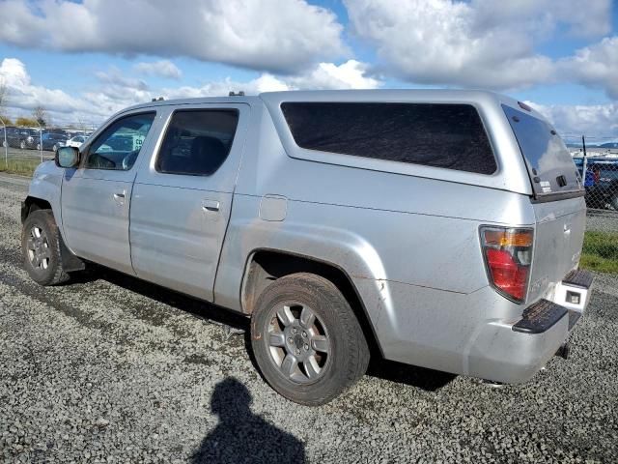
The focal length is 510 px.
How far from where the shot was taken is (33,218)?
5254mm

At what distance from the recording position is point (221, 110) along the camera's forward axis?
3721mm

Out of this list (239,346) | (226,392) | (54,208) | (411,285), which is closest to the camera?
(411,285)

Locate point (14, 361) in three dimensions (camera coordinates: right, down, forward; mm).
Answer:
(-2041, 892, 3525)

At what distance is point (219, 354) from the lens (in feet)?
12.6

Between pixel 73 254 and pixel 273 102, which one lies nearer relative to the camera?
pixel 273 102

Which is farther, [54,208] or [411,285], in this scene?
[54,208]

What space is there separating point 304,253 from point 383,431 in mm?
1114

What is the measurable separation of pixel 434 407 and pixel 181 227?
6.89ft

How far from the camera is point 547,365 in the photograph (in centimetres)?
384

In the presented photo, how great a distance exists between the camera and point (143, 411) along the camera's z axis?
2996mm

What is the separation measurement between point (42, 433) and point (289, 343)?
1441 mm

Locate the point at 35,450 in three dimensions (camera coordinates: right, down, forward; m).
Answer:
(-1.39, 1.11, 2.58)

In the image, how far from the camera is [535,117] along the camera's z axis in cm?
334

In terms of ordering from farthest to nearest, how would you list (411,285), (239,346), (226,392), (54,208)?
1. (54,208)
2. (239,346)
3. (226,392)
4. (411,285)

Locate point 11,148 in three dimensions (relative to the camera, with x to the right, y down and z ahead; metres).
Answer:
(-20.26, -5.68, 34.66)

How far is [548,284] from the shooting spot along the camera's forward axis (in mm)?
2922

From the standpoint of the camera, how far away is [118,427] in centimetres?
281

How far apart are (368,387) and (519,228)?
5.22ft

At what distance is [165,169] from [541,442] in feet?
10.3

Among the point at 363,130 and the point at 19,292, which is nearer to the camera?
the point at 363,130

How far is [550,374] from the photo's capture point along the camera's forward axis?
3701mm

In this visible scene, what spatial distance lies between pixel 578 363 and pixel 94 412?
11.3 ft
